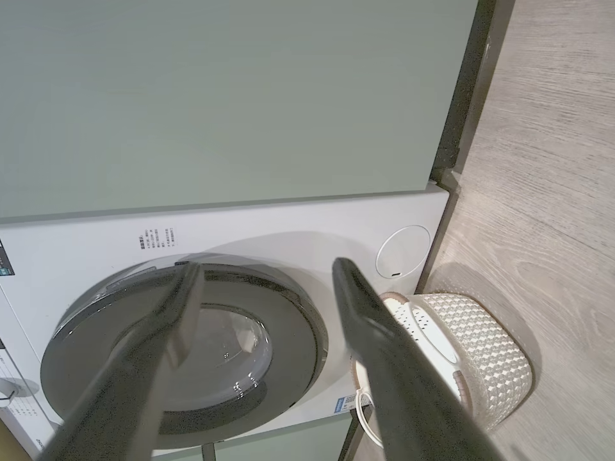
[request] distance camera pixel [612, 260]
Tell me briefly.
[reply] 38.9 centimeters, roughly.
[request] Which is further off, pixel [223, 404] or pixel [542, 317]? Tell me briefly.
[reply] Pixel [223, 404] lies farther out.
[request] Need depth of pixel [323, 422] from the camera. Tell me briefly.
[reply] That's 82.6 centimeters.
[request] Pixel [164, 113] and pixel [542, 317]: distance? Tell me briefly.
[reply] roughly 57.0 centimeters
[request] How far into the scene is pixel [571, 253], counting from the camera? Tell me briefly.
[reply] Depth: 43.0 centimeters.
